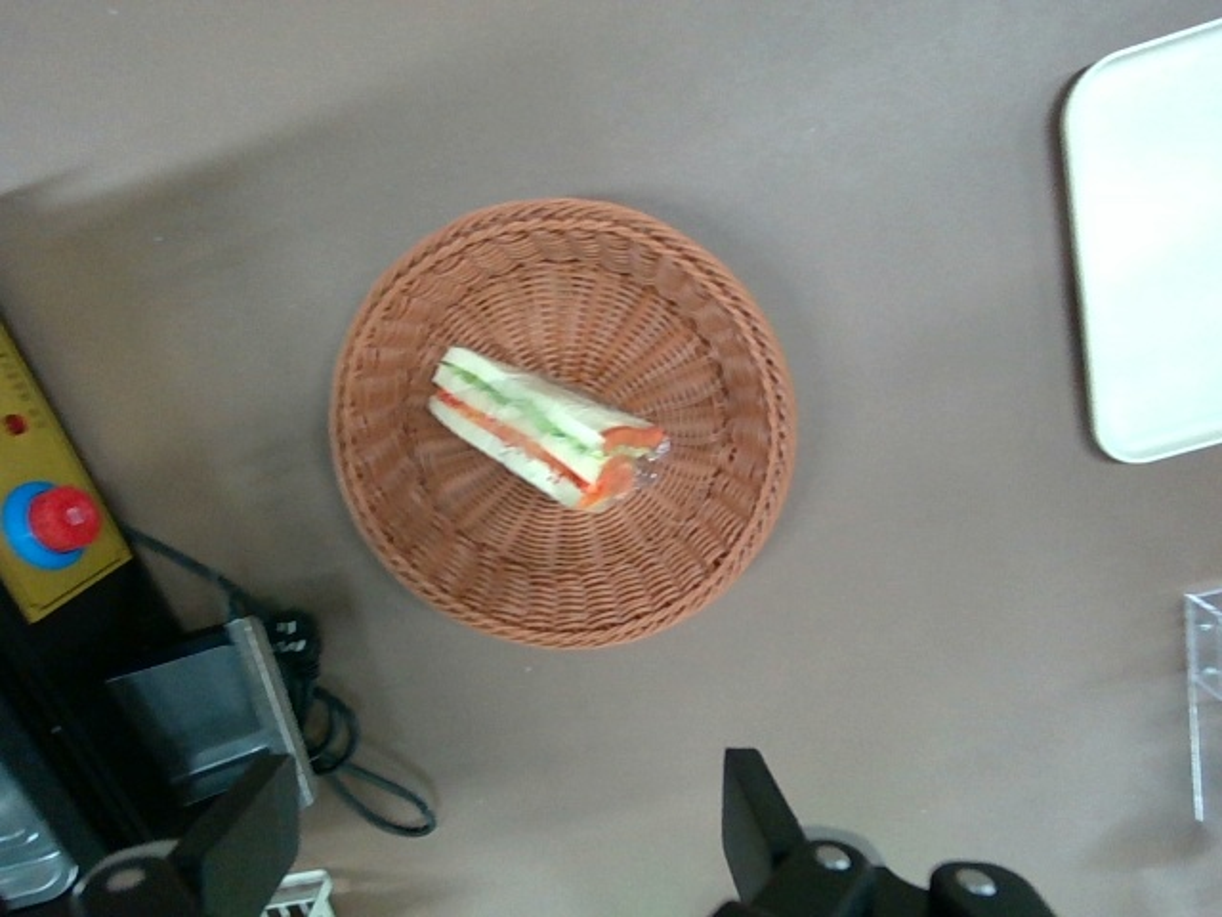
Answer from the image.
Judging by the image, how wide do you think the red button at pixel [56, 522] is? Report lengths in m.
0.045 metres.
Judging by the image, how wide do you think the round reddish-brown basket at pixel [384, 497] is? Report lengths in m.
0.292 metres.
